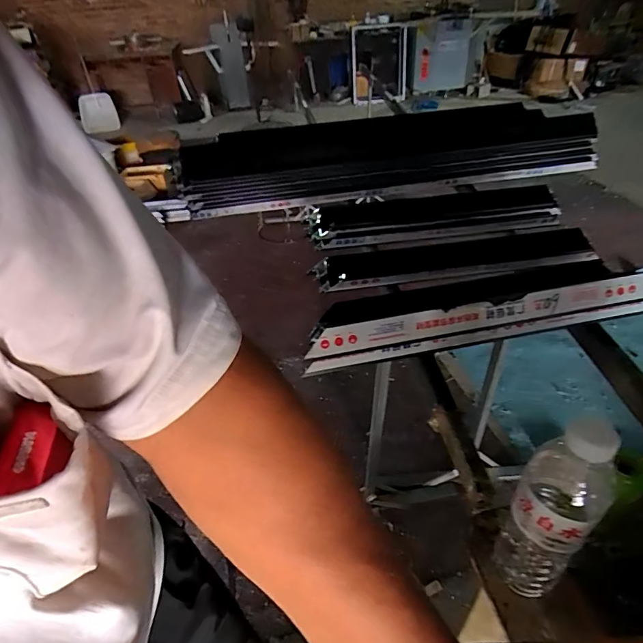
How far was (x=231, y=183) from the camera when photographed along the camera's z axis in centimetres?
105.3

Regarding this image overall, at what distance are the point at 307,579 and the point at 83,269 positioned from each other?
7.41 inches

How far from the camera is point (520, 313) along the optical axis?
0.64m

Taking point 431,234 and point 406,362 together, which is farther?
point 406,362

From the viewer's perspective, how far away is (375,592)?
0.22 m

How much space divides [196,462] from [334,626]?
0.372ft

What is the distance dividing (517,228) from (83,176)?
918mm

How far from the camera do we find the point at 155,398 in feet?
0.70

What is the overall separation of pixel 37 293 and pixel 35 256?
0.048 feet

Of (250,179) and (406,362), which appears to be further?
(406,362)

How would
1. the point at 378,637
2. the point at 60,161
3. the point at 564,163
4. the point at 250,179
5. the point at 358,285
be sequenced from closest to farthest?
1. the point at 60,161
2. the point at 378,637
3. the point at 358,285
4. the point at 250,179
5. the point at 564,163

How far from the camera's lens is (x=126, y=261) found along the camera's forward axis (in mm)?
199

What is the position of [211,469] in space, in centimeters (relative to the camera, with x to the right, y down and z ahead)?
(-5.8, 7.9, 22.6)

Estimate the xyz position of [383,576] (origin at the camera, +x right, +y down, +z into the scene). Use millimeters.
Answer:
(33, 136, 226)

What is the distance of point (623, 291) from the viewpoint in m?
0.66

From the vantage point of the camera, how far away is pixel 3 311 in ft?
0.55

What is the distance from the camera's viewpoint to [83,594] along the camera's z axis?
0.816ft

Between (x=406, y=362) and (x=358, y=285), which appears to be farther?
(x=406, y=362)

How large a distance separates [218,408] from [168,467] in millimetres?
50

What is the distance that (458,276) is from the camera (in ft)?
2.60

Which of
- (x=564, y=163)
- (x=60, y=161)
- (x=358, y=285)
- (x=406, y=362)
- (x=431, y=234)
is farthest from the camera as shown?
(x=406, y=362)

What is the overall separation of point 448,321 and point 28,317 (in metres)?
0.54

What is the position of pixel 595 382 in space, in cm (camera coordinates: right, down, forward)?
(107.5, 24.0, 166.5)
